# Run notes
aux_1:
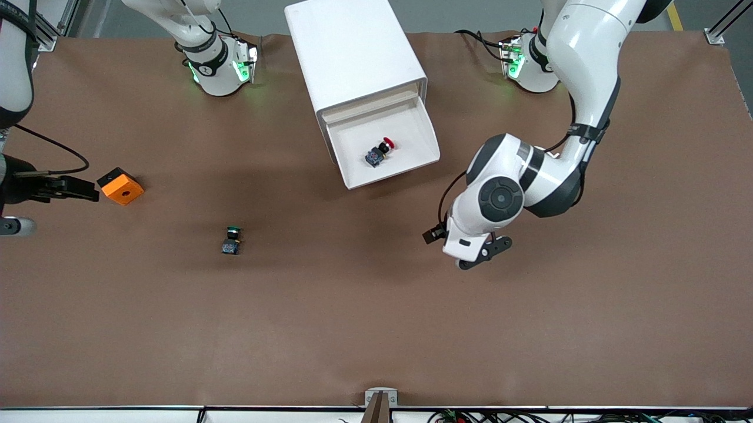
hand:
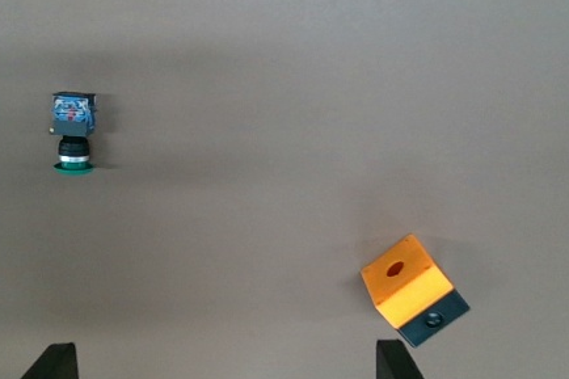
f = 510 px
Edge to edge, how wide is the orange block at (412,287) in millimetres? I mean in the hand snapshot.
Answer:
It measures about 74 mm.
